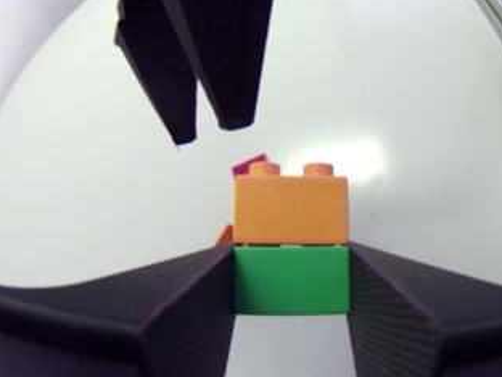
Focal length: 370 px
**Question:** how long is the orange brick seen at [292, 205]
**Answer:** Roughly 3.2cm at its longest.

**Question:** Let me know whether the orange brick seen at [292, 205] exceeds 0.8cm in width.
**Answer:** yep

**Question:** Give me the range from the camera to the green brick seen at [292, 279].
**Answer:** Its depth is about 9.8cm.

